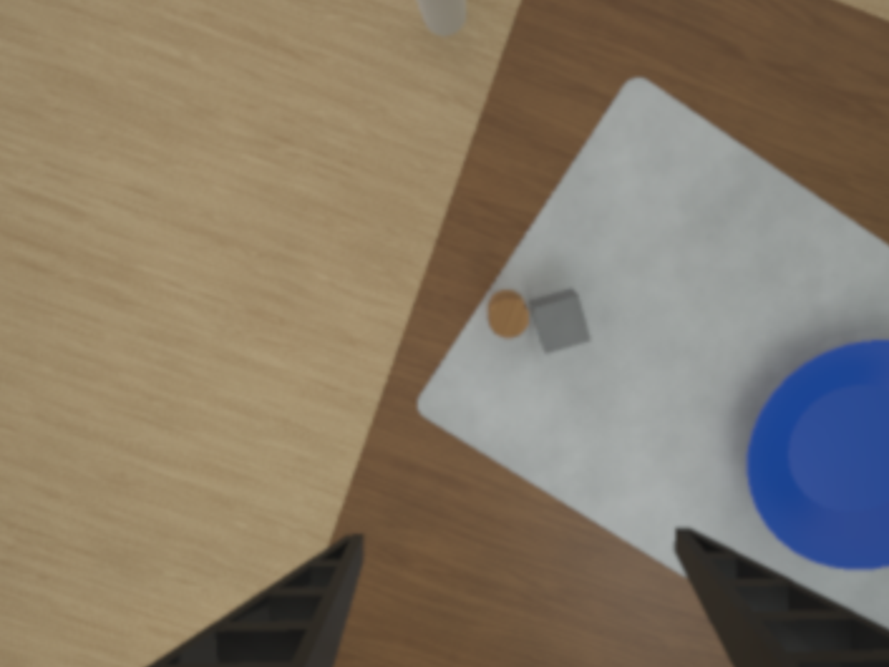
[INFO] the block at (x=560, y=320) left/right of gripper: right
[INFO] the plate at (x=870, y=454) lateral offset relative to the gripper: right by 29.9 cm
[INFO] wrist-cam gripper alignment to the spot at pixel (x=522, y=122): right by 2.2 cm / up by 16.1 cm
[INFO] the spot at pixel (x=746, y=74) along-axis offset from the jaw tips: 30.9 cm
